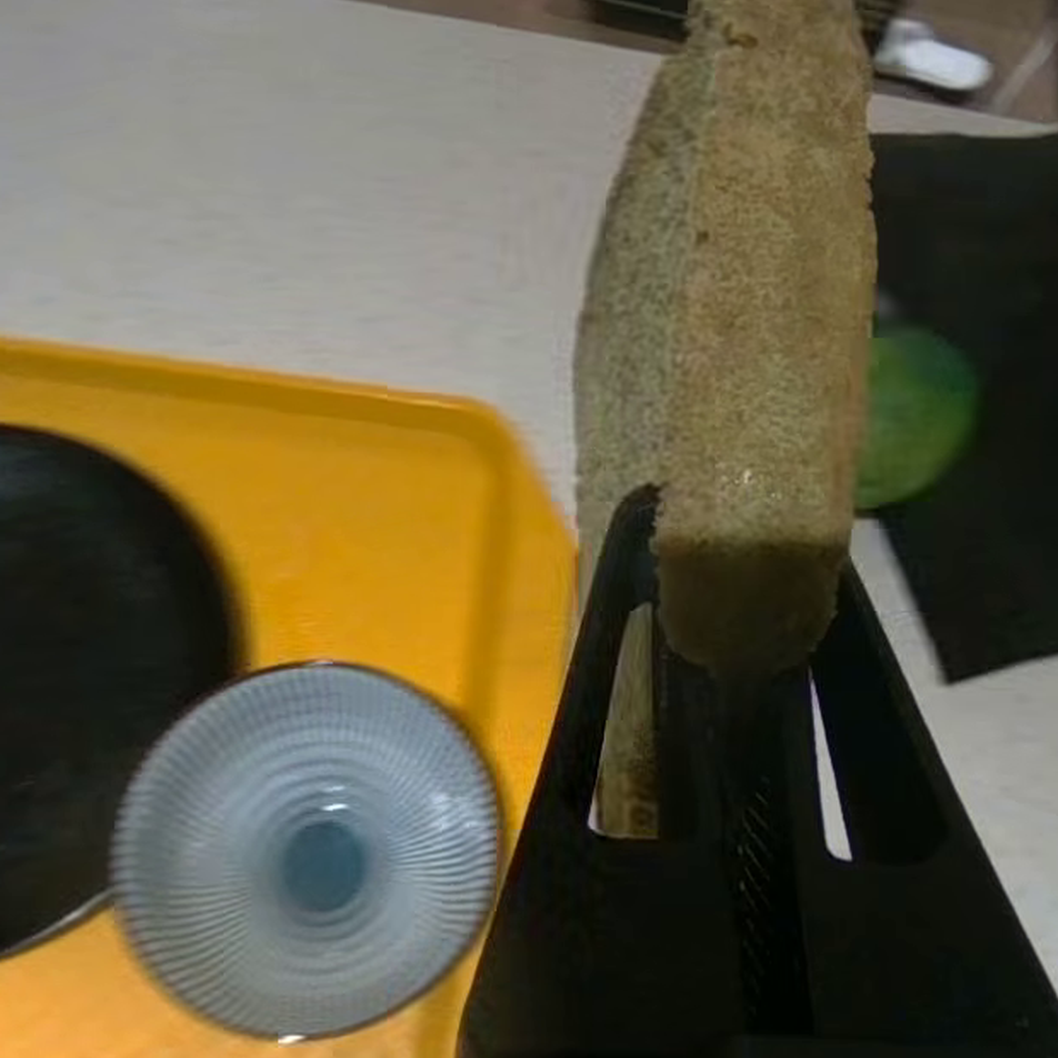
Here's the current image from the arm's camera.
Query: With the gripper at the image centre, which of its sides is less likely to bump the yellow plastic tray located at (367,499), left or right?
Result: Right.
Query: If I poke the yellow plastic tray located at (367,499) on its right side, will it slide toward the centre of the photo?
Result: No.
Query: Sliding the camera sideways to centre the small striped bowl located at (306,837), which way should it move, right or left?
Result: Left.
